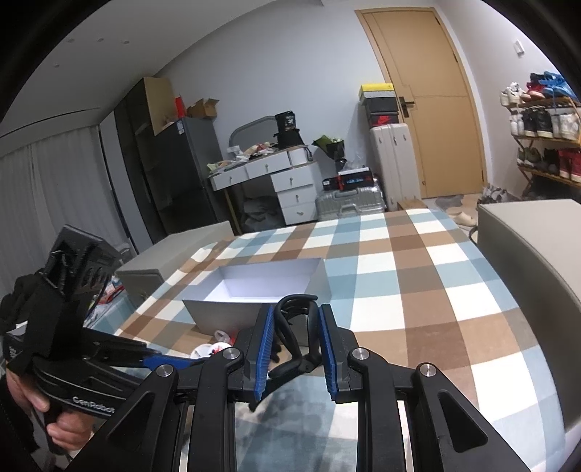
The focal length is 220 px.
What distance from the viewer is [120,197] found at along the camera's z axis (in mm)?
2437

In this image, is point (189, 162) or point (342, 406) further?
point (189, 162)

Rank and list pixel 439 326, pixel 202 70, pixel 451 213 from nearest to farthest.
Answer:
1. pixel 439 326
2. pixel 451 213
3. pixel 202 70

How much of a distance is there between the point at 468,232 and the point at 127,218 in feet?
12.730

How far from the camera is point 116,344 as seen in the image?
0.138 meters

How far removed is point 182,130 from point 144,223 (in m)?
1.485

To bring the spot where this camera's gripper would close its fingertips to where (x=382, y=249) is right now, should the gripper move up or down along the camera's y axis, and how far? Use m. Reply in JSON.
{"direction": "up", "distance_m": 0.042}

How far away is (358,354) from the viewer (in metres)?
0.077

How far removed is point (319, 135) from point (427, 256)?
1986mm

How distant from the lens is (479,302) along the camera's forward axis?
0.203 m

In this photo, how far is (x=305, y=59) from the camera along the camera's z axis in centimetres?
160.2

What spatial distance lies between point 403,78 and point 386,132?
2.829ft

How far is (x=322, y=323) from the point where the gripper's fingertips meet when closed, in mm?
28

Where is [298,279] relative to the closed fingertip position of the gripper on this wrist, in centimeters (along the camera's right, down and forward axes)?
(0.2, 0.3, 19.1)

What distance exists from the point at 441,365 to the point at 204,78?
3037 millimetres

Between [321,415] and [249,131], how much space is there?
7.859ft

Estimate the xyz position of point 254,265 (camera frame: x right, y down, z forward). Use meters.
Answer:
(-0.065, 0.019, 0.336)

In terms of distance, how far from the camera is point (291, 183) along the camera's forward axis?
1.792 m

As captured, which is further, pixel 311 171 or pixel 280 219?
pixel 280 219

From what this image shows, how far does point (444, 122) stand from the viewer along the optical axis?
1.540 meters

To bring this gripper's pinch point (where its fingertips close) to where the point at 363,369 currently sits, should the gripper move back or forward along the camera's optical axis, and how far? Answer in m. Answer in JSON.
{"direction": "back", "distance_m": 0.059}

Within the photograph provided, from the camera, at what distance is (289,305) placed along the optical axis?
0.438ft

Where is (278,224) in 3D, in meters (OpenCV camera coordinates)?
(-0.173, -0.262, 2.092)

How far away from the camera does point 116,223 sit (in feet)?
8.458

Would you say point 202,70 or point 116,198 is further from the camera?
point 116,198

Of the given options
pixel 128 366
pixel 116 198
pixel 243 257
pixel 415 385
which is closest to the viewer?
pixel 415 385

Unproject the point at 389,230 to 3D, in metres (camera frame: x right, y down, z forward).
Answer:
(0.209, -0.051, 0.473)
